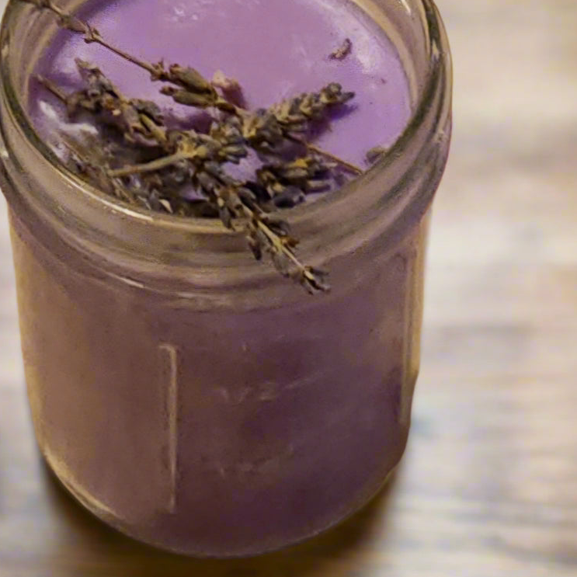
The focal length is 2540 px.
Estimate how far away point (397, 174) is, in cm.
38.0
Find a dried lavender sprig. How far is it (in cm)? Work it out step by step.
Location: (205, 178)
Opposite edges: (37, 78), (326, 279)
Span in pixels = sqrt((326 - 37)**2 + (279 - 78)**2) = 352 px
Real span ~ 5.1 cm
Distance = focal length * real span / span in pixels = 2540 * 5.1 / 352 = 36.8 cm
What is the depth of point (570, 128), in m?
0.489
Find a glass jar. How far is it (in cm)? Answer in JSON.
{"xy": [187, 297], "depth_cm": 37.7}
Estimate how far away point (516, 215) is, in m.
0.478
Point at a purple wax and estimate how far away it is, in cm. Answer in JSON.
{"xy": [224, 357], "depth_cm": 38.7}
